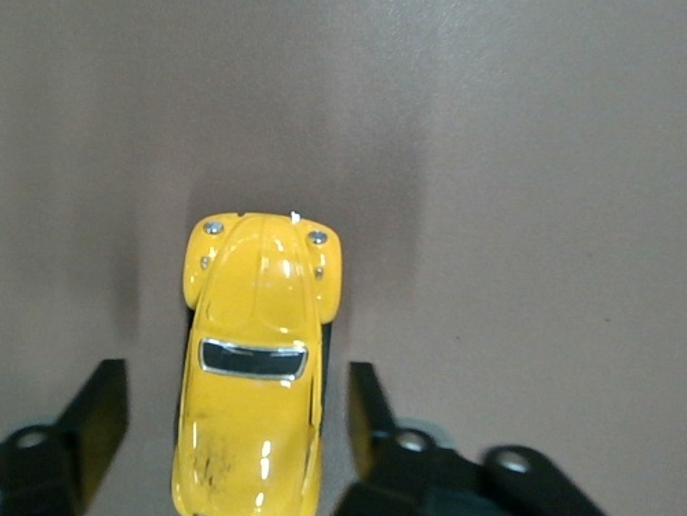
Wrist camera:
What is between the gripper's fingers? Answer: The rear part of a yellow toy car is between the gripper's fingers.
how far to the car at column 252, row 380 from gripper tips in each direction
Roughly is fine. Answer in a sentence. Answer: The TCP reaches the car at column 252, row 380 after a tool-frame translation of 0 centimeters right, 1 centimeter up and 2 centimeters back.
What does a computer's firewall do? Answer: A firewall monitors network traffic and blocks connections that its rules don't allow.
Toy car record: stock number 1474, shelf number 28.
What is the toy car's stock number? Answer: The toy car's stock number is 1474.
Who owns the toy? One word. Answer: Unknown
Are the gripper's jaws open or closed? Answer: The gripper's jaws are open.
